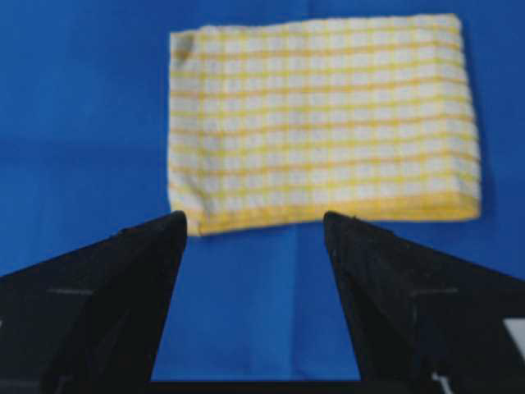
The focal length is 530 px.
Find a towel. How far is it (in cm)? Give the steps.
Location: (324, 114)
Edges: (168, 133), (474, 114)
Size in pixels = √((474 − 168)² + (133 − 114)²) = 307 px
Real size ≈ 18.1 cm
Depth = focal length × real size / size in pixels = 530 × 18.1 / 307 = 31.2 cm
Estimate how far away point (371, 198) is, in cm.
30.1
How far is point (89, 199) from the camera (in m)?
0.328
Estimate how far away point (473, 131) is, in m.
0.308
